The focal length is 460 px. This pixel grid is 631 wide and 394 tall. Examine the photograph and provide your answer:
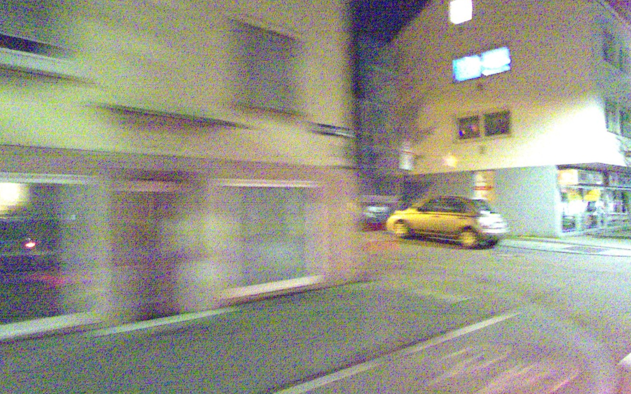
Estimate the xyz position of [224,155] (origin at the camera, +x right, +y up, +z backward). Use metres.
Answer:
(-1.31, 0.56, -6.44)

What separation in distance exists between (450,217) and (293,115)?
28.1ft

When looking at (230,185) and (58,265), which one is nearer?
(58,265)

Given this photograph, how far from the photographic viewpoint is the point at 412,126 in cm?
2476

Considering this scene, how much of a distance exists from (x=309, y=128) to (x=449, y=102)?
17.3 metres

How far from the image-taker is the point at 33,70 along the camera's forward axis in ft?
15.4

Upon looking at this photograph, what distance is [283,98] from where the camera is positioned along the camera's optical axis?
7307mm

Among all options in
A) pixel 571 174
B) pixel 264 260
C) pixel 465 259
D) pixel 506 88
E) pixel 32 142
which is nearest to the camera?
pixel 32 142

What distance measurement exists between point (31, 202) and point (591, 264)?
37.5 ft

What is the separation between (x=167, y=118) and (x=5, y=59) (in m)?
1.84

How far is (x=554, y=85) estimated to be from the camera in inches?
783

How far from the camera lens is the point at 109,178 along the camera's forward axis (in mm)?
5234

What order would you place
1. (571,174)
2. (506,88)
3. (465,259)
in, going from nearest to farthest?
(465,259) < (571,174) < (506,88)

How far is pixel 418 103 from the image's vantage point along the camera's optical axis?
24.5 meters

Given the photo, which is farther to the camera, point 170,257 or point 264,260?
point 264,260

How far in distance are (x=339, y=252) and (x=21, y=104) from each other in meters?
5.17

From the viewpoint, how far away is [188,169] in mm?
5968

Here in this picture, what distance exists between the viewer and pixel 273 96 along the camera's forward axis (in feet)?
23.5

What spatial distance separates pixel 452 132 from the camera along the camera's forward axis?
23170mm

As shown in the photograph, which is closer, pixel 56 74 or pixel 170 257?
pixel 56 74

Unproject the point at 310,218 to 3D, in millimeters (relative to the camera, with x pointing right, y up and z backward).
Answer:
(-96, -353, -7671)

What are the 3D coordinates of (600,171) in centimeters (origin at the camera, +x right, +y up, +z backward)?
(1375, 116, -2326)

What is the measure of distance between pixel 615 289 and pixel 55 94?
8.90 meters
